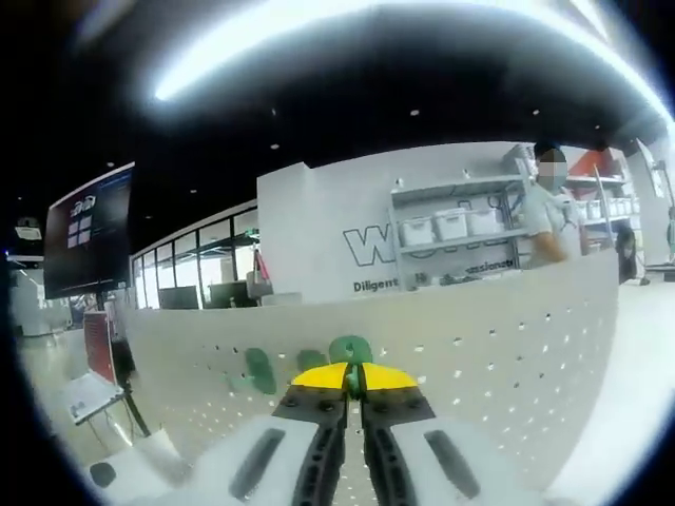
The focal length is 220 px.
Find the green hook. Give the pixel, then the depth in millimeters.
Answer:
(350, 348), 124 millimeters

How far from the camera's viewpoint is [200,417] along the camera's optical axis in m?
0.187

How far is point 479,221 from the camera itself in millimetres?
1798

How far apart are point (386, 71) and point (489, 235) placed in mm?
1773

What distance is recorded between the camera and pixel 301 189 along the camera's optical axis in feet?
8.879

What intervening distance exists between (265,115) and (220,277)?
3.171m

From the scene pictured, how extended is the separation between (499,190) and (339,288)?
233.3 cm

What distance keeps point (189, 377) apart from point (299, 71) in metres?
2.097

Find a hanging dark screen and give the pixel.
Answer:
(90, 242)

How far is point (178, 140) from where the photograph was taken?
5.476ft

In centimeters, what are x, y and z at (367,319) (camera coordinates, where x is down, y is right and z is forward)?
(4.0, 1.1, 14.4)

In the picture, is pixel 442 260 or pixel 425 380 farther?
pixel 442 260

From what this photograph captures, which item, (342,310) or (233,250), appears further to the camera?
(233,250)

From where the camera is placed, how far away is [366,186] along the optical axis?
2697 mm

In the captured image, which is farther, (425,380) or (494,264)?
(494,264)

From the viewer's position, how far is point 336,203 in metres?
2.772

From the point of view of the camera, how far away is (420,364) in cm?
13.5

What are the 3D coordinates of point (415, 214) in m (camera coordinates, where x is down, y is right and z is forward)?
(-0.518, 0.732, 2.468)

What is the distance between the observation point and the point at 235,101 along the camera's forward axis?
1491 mm

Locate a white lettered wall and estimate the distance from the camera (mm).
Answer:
[369, 248], 2673 mm
